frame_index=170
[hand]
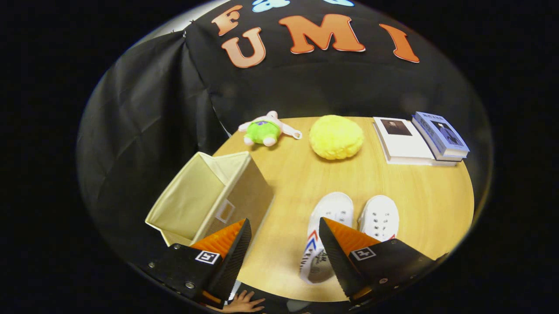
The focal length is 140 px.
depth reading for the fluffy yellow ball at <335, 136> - 35 cm
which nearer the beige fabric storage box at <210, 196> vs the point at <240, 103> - The beige fabric storage box at <210, 196>
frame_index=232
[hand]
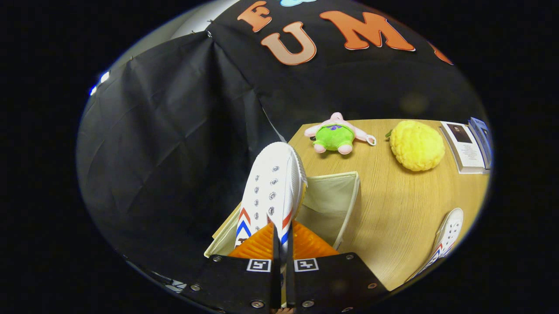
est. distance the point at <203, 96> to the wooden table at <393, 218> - 104 cm
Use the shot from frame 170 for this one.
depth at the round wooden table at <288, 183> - 39 cm
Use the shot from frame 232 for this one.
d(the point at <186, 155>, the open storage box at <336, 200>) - 77 cm
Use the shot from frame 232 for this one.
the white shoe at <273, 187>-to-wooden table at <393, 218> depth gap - 8 cm
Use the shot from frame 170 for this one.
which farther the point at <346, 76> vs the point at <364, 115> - The point at <364, 115>
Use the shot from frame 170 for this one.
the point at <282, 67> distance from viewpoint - 59 cm
